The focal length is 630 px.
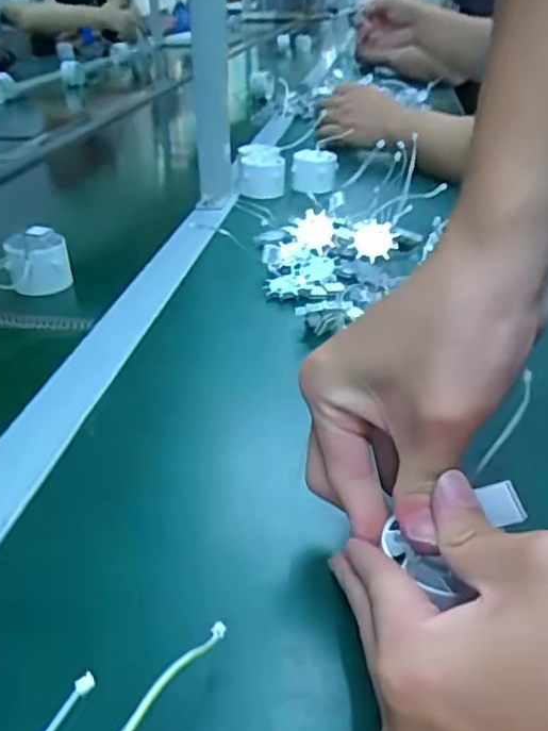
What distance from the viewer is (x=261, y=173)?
736 mm

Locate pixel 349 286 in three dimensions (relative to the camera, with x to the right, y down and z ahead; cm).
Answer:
(5.9, -5.9, 51.4)

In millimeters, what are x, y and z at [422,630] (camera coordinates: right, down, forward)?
(43, 76, 172)

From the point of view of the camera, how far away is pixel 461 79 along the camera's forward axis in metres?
1.464

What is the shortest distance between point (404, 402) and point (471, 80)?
143.0 cm

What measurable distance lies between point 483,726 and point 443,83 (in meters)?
1.487

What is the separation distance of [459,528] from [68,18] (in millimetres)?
2264

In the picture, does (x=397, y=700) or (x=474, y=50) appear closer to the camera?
(x=397, y=700)

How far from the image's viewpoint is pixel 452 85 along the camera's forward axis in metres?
1.464

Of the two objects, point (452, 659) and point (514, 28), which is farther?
point (514, 28)

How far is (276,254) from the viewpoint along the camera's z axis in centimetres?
55.1

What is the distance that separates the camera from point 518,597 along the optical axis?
6.80 inches

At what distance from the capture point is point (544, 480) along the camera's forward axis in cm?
31.9

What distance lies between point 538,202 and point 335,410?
100 mm

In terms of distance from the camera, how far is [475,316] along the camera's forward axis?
0.748ft

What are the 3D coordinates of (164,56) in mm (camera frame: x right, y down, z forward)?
(-385, -1043, 2350)

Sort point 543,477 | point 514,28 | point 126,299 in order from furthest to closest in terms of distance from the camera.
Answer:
point 126,299, point 543,477, point 514,28

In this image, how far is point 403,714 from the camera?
161 millimetres

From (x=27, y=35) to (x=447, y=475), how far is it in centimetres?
235.1

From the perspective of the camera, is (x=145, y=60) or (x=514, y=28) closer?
(x=514, y=28)

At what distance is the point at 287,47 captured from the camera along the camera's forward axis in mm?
2106

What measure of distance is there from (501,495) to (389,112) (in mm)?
739

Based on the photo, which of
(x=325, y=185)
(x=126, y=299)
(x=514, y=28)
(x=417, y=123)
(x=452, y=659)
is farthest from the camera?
(x=417, y=123)
